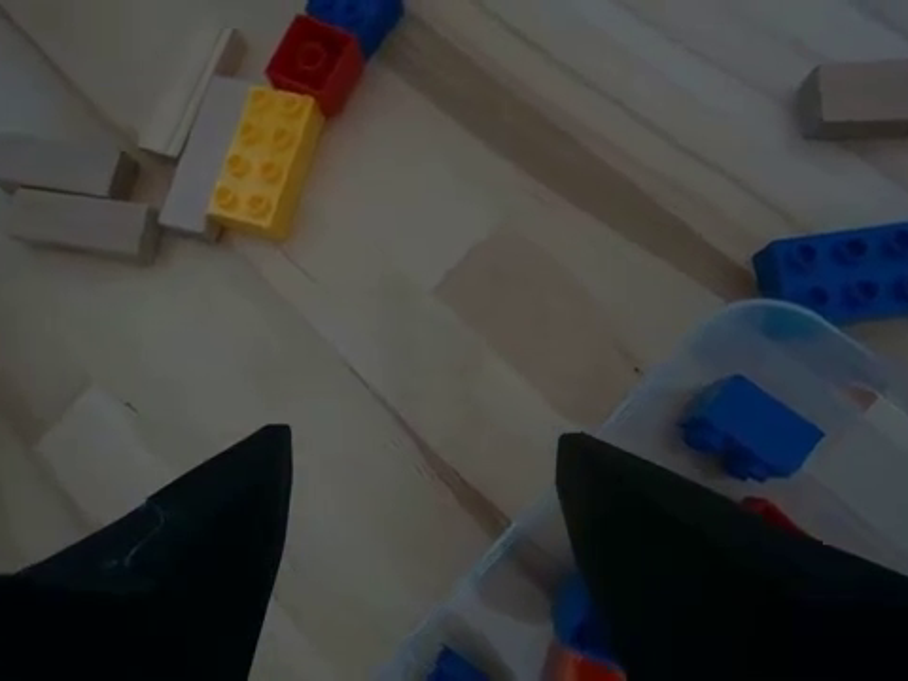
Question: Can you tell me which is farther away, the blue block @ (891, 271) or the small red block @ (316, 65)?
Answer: the small red block

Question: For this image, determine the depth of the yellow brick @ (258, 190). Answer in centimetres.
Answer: 27 cm

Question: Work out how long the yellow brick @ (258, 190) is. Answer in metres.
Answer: 0.06 m

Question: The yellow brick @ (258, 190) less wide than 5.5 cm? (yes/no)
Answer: yes

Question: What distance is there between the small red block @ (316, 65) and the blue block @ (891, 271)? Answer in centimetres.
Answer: 24 cm

